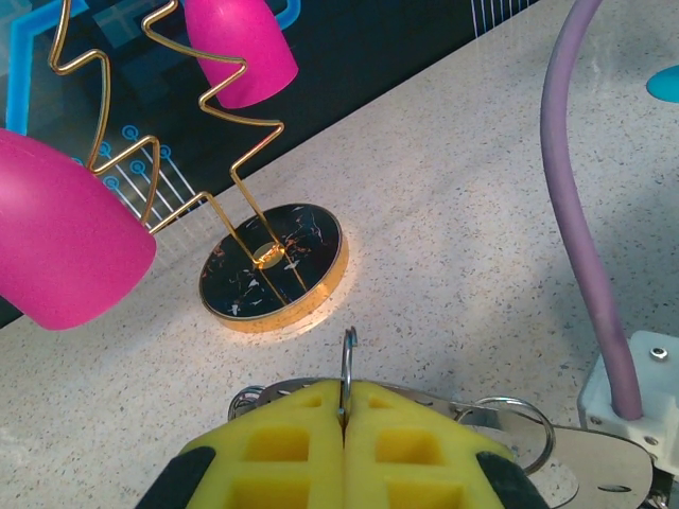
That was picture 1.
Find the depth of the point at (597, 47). Estimated at 20.0 inches.
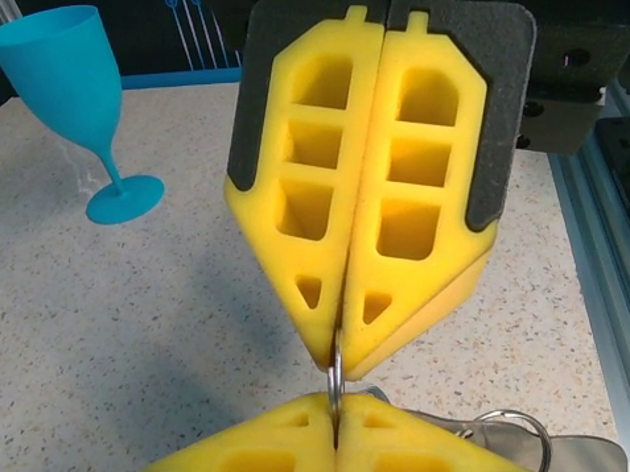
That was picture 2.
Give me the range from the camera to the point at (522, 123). It's about 5.3 inches away.
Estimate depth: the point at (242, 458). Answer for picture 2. Its depth is about 2.8 inches.
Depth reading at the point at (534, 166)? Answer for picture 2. I'd estimate 16.9 inches.
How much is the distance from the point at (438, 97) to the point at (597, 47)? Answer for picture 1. ~7.8 inches
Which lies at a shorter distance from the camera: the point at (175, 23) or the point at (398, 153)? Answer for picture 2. The point at (398, 153), it seems.
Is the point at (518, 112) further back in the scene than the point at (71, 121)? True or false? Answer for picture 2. False.
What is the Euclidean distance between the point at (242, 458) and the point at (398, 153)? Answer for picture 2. Close to 2.2 inches.
